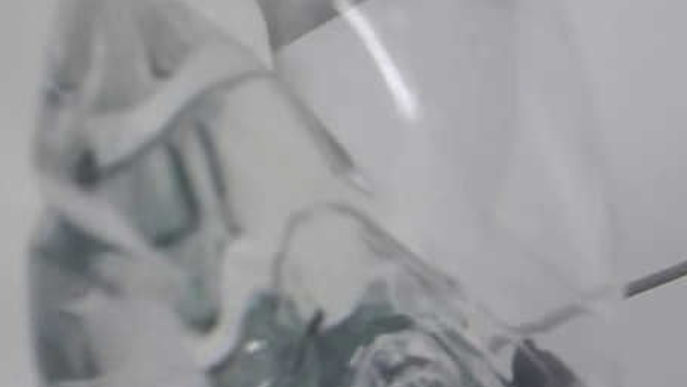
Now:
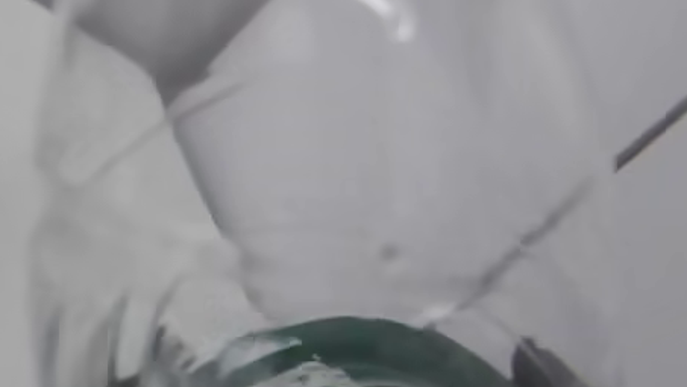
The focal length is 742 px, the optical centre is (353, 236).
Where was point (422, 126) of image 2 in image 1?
[544, 161]
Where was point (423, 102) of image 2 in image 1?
[554, 138]
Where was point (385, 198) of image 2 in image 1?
[484, 218]
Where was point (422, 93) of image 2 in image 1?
[556, 129]
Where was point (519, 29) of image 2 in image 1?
[674, 99]
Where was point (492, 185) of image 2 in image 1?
[592, 240]
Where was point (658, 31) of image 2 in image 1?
out of view
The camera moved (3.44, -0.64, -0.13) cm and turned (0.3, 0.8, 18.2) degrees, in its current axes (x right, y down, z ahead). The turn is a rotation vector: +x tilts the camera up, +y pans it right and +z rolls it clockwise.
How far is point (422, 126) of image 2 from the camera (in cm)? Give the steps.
Same point in image 1: (544, 161)
Lens distortion: small
With the camera's turn undone = (544, 161) rotated by (-0.3, -0.8, -18.2) degrees = (501, 111)
Parallax in x = 501 − 422 = 79 px
Pixels from centre = 501 − 353 = 148 px
Depth = (focal length × move right − pixels from centre × move ahead) / parallax = (742 × 3.44 − 148 × (-0.13)) / 79 = (2552.48 − (-19.24)) / 79 = 2571.72 / 79 = 32.6 cm
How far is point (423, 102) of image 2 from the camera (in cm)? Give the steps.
Same point in image 1: (554, 138)
Lens distortion: small
With the camera's turn undone = (554, 138) rotated by (-0.3, -0.8, -18.2) degrees = (503, 86)
Parallax in x = 503 − 423 = 80 px
Pixels from centre = 503 − 353 = 150 px
Depth = (focal length × move right − pixels from centre × move ahead) / parallax = (742 × 3.44 − 150 × (-0.13)) / 80 = (2552.48 − (-19.5)) / 80 = 2571.98 / 80 = 32.1 cm
